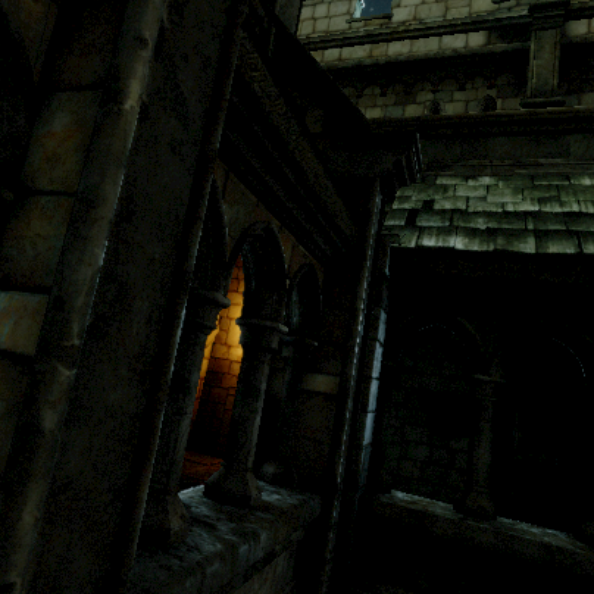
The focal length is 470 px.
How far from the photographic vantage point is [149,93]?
4.33 ft

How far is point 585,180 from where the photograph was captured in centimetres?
528

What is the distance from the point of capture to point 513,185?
5394 mm

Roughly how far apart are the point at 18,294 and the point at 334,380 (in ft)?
10.5

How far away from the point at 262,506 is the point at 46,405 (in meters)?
2.53

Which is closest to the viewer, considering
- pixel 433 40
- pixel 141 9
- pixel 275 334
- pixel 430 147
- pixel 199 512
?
pixel 141 9

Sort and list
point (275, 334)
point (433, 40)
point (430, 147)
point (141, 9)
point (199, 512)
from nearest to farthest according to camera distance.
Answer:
point (141, 9), point (199, 512), point (275, 334), point (430, 147), point (433, 40)

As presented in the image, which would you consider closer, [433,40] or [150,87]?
[150,87]

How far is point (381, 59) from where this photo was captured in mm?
10309

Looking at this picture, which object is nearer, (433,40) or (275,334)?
(275,334)

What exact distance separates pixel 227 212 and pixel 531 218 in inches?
139

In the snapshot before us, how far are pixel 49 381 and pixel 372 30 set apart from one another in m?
11.4

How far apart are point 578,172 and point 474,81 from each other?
5.35 meters

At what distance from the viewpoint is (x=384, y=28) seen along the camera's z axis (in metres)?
10.3

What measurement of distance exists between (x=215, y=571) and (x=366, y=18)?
11506mm

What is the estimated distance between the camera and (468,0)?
9994 mm

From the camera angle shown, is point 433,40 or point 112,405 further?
point 433,40

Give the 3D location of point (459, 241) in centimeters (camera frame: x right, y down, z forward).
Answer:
(155, -53, 464)

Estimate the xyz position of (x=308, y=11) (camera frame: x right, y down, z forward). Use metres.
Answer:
(0.24, -6.88, 11.25)

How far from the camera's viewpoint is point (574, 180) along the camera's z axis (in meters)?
5.31

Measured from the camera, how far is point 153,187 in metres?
1.38

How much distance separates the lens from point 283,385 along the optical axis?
13.9 ft

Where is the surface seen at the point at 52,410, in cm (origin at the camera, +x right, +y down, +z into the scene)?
(-57, 26, 106)
